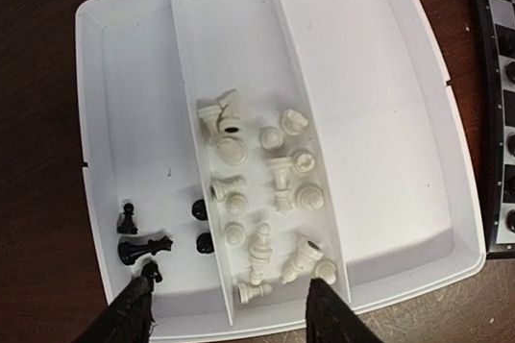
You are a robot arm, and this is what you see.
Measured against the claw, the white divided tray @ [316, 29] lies right.
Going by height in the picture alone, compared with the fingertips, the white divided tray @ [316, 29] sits higher.
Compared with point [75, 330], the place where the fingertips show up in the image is higher.
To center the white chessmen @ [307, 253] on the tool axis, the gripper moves 5.4 cm right and 7.5 cm down.
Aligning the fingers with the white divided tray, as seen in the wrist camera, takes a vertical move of 5.7 cm up.
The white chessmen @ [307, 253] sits 12.8 cm from the gripper's fingertips.
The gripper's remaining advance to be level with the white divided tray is 19.7 cm.
